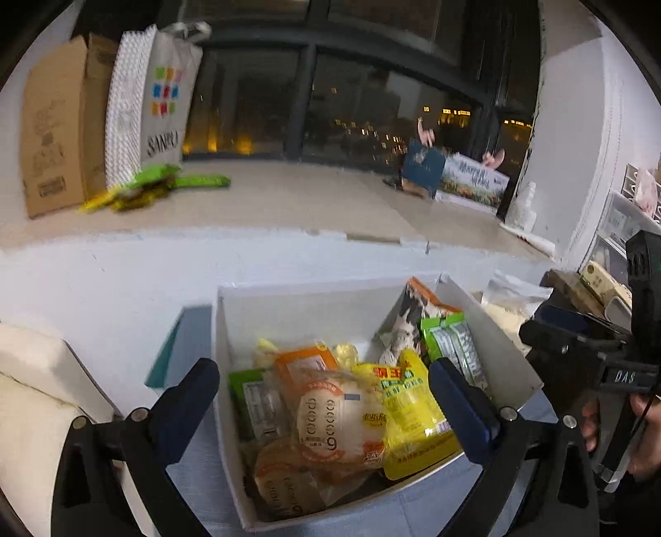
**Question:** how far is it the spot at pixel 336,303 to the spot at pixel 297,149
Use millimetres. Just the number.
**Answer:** 655

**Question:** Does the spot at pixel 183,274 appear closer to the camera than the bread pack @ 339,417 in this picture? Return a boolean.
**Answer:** false

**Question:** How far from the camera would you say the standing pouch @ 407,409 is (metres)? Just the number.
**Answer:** 0.201

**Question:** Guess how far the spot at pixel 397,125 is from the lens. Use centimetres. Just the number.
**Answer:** 73.8

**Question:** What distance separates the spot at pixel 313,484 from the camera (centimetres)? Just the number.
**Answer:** 15.8

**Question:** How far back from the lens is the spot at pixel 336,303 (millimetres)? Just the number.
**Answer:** 282

